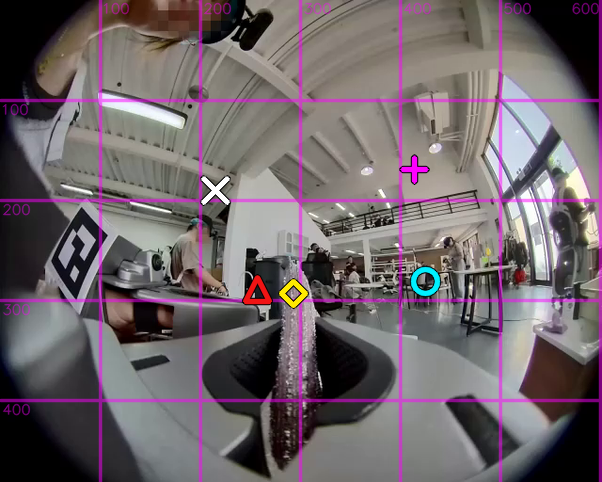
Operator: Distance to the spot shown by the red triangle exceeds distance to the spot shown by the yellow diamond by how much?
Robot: 1.82 metres
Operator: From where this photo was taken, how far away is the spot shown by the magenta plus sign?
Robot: 4.87 metres
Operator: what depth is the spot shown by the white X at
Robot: 2.79 metres
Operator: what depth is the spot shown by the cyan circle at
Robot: 2.40 metres
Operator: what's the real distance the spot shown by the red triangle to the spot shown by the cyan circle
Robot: 3.28 metres
